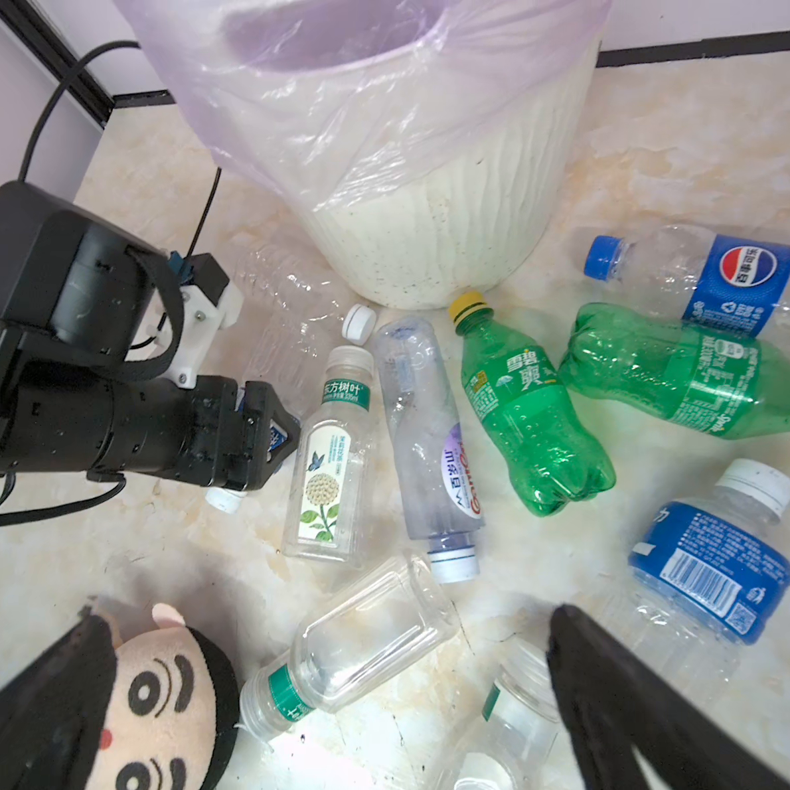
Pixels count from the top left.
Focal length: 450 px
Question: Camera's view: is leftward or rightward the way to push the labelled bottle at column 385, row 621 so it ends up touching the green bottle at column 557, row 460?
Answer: rightward

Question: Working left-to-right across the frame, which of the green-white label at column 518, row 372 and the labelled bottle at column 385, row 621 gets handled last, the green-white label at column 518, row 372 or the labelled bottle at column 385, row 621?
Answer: the green-white label

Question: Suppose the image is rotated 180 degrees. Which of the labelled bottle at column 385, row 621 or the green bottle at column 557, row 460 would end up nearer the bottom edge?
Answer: the green bottle

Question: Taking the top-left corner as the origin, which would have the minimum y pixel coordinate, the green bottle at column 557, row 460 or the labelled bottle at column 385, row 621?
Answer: the green bottle

